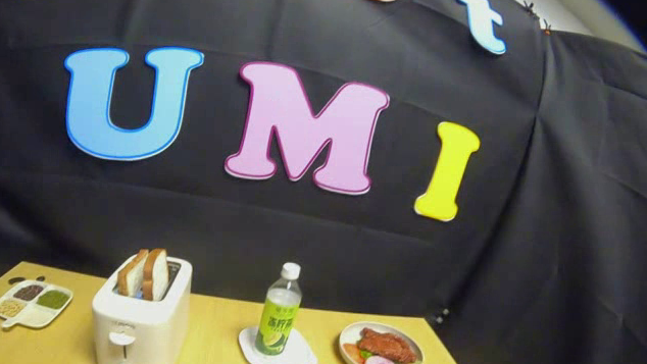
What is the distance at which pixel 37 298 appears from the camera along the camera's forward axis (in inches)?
18.97

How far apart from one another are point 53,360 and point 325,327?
57.7 centimetres

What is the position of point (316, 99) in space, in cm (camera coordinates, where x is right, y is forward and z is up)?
(-0.6, 77.9, 22.5)

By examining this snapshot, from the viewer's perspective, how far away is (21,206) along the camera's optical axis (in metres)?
0.630

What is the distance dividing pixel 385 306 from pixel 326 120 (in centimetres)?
61.2

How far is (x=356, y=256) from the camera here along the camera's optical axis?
86.6cm

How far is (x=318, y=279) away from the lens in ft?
2.792

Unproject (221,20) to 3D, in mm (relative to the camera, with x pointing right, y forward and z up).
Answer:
(-202, 700, 461)

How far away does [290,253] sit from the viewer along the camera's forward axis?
0.823 meters

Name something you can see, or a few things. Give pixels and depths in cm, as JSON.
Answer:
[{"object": "bottle", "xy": [281, 311], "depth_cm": 52.0}, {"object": "toaster", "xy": [141, 331], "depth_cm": 35.4}, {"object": "small divided tray", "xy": [34, 303], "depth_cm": 46.0}]

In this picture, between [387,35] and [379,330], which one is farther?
[387,35]

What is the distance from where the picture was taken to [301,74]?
763 mm

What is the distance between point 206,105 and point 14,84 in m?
0.556

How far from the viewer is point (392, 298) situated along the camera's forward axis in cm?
91.6

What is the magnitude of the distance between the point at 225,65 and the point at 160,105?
0.602 ft

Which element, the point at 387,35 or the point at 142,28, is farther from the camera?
the point at 387,35

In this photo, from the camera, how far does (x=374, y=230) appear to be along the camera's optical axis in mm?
865
